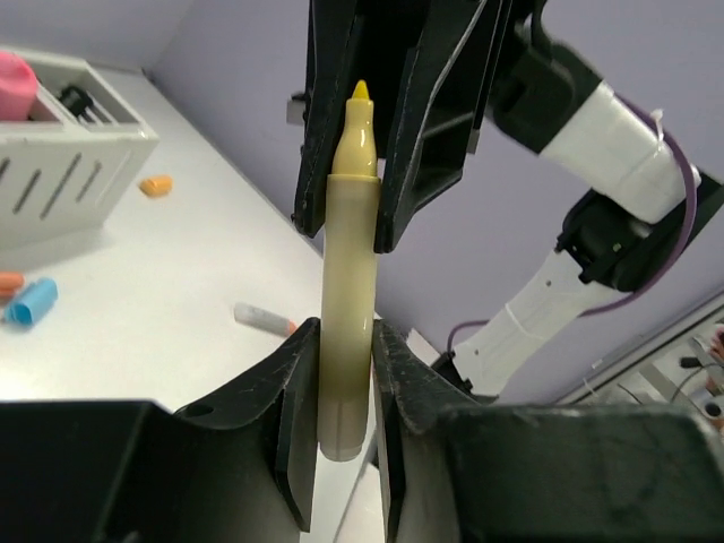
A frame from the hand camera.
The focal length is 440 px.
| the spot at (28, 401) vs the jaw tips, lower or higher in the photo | lower |
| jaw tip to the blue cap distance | 32.6 cm |
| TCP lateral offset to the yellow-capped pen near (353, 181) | right: 0.3 cm |
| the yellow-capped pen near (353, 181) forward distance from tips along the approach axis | 0.6 cm |
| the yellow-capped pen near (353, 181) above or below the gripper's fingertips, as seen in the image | above |
